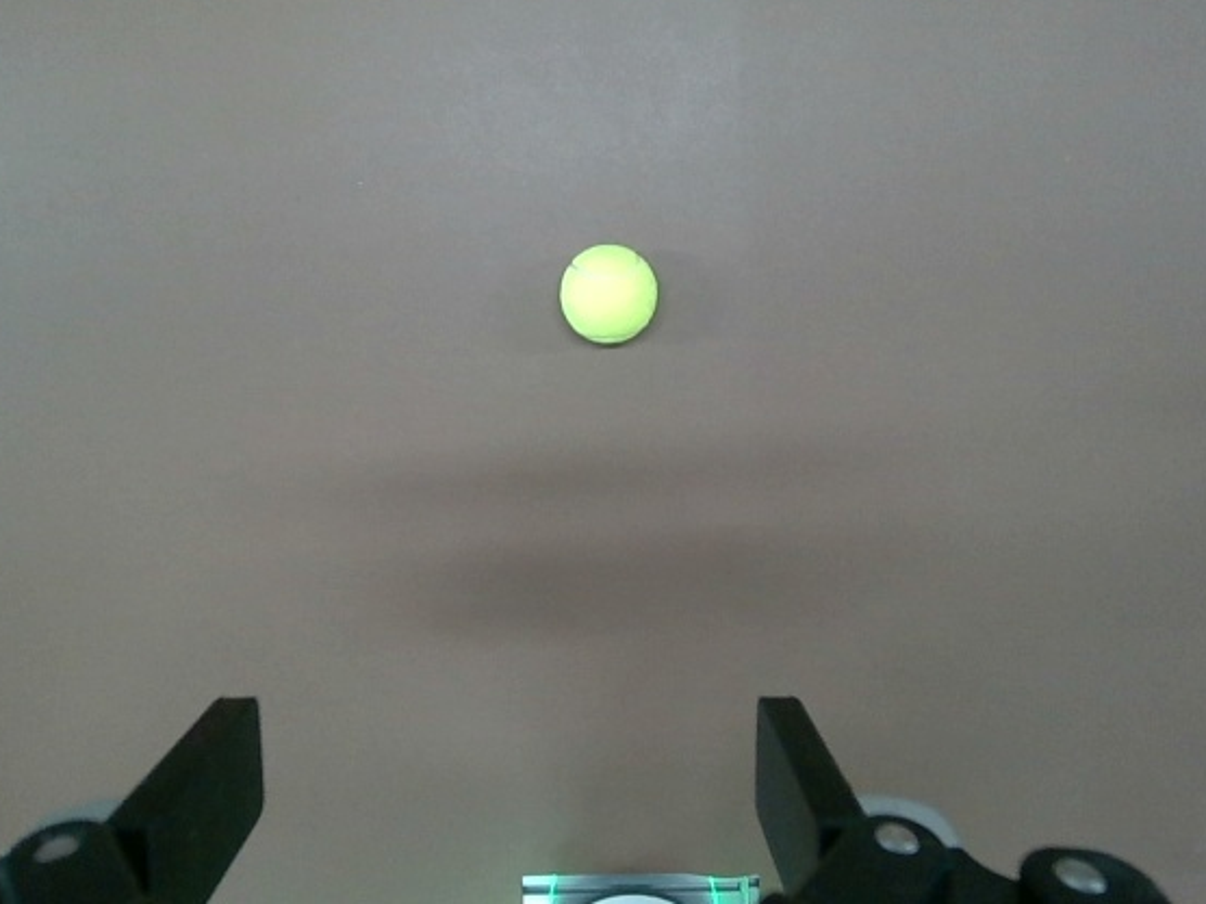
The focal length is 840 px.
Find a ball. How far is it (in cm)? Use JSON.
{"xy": [606, 295], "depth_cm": 55.9}
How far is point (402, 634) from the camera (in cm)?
63.1
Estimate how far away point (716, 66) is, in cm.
56.5
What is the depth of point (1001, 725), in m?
0.62
